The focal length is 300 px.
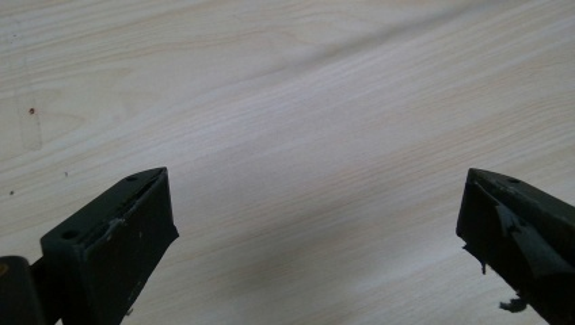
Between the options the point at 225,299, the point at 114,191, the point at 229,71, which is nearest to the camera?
the point at 114,191

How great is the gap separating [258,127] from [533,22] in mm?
182

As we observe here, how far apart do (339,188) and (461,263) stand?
0.07 m

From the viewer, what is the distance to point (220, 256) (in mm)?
148

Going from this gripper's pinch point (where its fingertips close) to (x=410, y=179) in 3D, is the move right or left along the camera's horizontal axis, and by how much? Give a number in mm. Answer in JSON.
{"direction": "right", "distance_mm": 54}

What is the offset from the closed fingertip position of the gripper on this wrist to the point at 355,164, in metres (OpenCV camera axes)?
(0.026, -0.007, 0.041)

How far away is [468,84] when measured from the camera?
168 mm

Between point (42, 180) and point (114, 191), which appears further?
point (42, 180)

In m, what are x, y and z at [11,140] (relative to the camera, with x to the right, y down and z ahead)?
(-0.150, -0.012, 0.158)

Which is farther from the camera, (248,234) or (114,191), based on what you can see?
(248,234)

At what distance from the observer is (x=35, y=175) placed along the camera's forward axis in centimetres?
15.4

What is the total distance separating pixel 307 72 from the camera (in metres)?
0.17

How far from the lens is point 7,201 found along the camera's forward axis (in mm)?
150

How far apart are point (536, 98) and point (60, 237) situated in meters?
0.22

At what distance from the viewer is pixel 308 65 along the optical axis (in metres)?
0.17

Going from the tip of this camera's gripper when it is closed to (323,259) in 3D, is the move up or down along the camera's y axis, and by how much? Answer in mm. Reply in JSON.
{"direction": "down", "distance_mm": 42}

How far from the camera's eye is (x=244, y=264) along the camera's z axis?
0.15 metres

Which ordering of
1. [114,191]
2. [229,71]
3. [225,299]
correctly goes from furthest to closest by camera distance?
[229,71] > [225,299] > [114,191]

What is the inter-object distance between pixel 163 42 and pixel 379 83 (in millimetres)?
128

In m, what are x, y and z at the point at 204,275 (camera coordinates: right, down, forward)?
(-0.042, 0.056, 0.146)

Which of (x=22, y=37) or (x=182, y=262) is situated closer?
(x=182, y=262)

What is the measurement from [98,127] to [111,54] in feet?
0.15

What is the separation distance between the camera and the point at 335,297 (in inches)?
5.70

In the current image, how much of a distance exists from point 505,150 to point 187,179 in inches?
6.73

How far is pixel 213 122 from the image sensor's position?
16.4 cm

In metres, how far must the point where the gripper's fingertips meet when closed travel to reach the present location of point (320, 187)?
0.04

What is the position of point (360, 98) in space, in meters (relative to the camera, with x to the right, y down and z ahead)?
(0.040, -0.036, 0.164)
